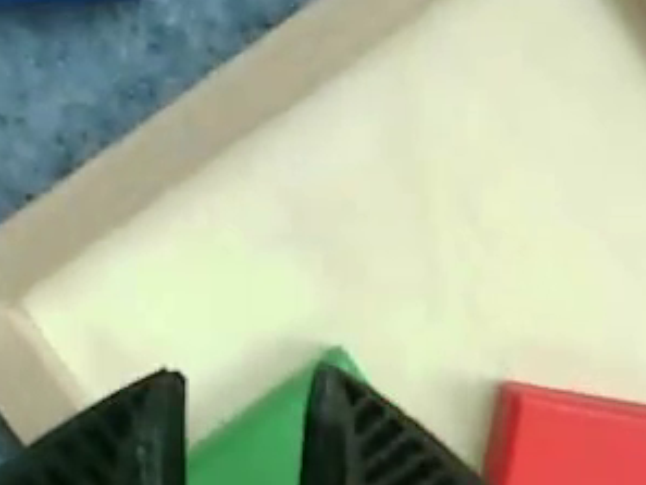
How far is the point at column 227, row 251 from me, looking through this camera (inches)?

~5.8 in.

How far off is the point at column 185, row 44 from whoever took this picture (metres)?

~0.145 m.

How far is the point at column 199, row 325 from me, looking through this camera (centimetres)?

~14.8 cm.

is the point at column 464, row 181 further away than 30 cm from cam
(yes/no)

No.

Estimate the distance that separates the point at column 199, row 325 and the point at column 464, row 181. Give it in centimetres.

~4.6 cm.

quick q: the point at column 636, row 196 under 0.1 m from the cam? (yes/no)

No.

